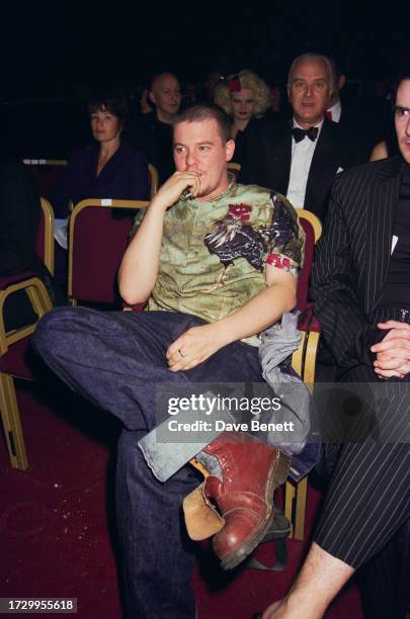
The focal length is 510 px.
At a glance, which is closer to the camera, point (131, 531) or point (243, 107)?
point (131, 531)

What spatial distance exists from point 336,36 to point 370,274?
19.9 metres

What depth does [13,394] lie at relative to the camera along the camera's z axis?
2268 mm

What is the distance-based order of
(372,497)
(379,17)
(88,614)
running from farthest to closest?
(379,17)
(88,614)
(372,497)

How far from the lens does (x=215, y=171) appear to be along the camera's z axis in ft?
6.33

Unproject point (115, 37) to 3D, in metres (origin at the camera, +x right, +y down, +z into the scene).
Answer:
(-3.35, -10.23, 19.34)

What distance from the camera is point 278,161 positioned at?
3.30 meters

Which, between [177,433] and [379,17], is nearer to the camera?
[177,433]

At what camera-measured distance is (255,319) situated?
1.73m

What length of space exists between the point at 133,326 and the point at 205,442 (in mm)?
509

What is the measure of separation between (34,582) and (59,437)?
2.78 feet

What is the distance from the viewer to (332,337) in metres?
1.80

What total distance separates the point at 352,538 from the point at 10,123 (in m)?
16.2

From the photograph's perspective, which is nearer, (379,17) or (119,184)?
(119,184)

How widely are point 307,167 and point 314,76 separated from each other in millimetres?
597

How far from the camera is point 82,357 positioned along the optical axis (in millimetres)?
1521

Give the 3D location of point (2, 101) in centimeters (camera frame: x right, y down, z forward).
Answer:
(-678, -697, 1722)

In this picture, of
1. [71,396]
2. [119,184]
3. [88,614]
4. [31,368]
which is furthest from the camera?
[119,184]

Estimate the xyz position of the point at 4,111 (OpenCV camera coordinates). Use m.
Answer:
(-6.36, -6.28, 16.31)

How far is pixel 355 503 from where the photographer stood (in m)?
1.32

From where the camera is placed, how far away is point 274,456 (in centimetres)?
148

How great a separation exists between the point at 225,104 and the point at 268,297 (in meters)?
3.77

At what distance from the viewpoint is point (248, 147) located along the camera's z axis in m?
3.34
